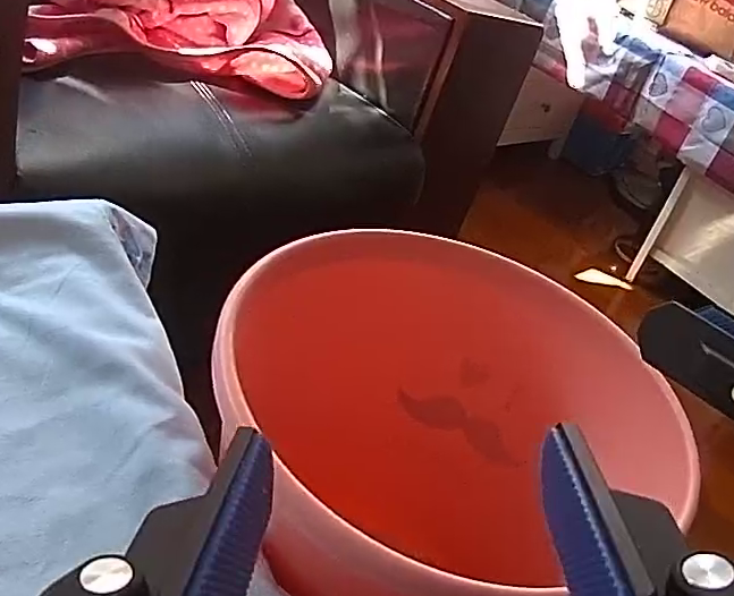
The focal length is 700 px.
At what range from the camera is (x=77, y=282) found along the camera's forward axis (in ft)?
1.04

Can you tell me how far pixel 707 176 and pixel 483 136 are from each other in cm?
62.9

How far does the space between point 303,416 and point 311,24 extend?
0.87m

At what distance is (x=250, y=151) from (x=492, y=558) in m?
0.54

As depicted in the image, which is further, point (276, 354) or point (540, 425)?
point (540, 425)

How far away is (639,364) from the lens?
0.34 m

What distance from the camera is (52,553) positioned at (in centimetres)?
21.7

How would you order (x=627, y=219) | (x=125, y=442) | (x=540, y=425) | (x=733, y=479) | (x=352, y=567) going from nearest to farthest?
(x=352, y=567) → (x=125, y=442) → (x=540, y=425) → (x=733, y=479) → (x=627, y=219)

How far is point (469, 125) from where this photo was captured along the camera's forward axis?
980 mm

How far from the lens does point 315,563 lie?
0.23 m

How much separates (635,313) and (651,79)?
0.52m

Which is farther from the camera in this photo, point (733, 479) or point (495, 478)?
point (733, 479)

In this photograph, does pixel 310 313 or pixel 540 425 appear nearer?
pixel 310 313

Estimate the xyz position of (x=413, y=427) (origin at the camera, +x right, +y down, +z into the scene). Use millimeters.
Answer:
(29, 83, 442)

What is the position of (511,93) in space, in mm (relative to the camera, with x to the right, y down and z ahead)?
(213, -305, 997)

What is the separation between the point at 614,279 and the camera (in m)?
1.58

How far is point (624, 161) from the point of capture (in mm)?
2019

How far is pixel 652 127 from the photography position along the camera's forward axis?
4.611 ft

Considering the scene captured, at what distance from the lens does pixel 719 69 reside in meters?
1.39

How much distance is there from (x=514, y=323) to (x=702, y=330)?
0.737ft

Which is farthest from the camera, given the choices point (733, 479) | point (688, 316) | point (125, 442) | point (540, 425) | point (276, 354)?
point (733, 479)

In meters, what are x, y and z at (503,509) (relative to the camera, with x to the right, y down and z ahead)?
(0.085, 0.134, 0.422)

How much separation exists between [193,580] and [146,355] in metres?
0.23
